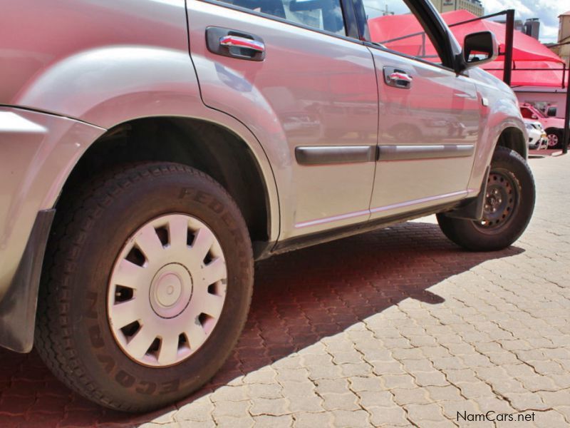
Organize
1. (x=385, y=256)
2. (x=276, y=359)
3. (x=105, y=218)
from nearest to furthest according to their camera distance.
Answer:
1. (x=105, y=218)
2. (x=276, y=359)
3. (x=385, y=256)

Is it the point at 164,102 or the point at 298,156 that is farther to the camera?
the point at 298,156

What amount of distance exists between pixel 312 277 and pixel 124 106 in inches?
90.4

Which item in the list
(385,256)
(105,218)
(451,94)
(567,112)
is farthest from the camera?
(567,112)

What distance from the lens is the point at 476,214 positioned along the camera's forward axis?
4105 mm

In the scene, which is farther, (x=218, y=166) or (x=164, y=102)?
(x=218, y=166)

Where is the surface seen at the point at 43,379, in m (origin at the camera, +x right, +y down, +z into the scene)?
(-0.97, 0.67, 2.31)

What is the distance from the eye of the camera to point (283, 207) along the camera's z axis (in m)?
2.43

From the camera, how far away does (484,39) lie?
11.7ft

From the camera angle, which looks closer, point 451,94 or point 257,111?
point 257,111

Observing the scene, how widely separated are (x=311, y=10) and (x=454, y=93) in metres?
1.22

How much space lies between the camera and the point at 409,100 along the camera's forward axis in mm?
3051

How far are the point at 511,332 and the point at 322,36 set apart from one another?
1.73 m

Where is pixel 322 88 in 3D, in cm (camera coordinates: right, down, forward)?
(16, -55, 252)

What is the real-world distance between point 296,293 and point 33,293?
2.05 metres

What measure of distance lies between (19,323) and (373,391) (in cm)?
133

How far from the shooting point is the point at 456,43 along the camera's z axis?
3.73 meters

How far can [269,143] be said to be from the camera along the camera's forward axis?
7.51 feet

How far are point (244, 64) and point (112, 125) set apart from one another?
0.62 meters

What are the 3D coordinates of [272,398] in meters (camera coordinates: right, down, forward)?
(-0.05, 0.71, 2.21)

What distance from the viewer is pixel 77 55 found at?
165cm

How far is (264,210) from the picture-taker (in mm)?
2443

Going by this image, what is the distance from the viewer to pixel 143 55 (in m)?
1.83
